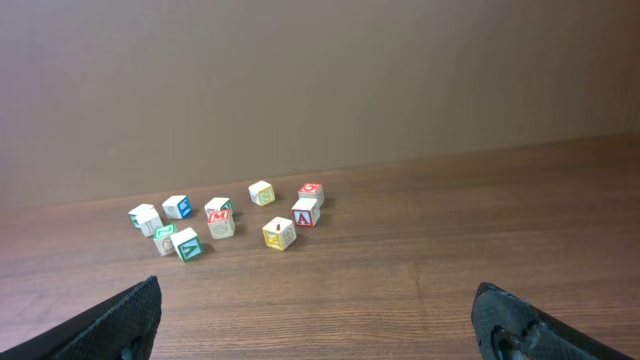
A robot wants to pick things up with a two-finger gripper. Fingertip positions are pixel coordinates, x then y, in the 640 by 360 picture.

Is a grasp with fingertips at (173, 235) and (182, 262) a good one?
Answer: Yes

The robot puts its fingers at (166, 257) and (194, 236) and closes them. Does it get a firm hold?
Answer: Yes

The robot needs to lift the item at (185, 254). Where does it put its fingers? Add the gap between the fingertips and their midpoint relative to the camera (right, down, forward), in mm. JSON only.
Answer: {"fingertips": [[165, 263], [206, 236]], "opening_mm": 65, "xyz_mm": [-182, 98, 453]}

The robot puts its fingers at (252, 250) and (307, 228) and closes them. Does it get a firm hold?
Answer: Yes

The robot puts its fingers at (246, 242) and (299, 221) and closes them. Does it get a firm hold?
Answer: No

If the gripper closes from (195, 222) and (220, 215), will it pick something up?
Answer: No

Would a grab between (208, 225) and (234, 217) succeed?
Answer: Yes

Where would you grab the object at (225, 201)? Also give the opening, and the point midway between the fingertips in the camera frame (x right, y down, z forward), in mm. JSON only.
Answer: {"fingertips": [[205, 229], [239, 218]], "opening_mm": 54, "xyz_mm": [-145, 69, 501]}

